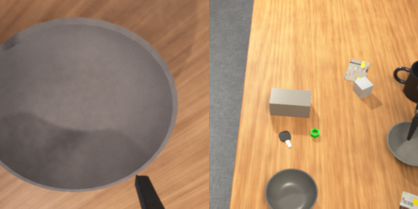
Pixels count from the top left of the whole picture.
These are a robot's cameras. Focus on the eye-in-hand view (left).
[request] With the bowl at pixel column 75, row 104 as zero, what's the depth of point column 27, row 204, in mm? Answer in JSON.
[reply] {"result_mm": 50}
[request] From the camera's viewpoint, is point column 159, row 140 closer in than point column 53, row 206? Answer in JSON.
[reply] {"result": true}
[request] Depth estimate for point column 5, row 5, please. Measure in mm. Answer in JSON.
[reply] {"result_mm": 113}
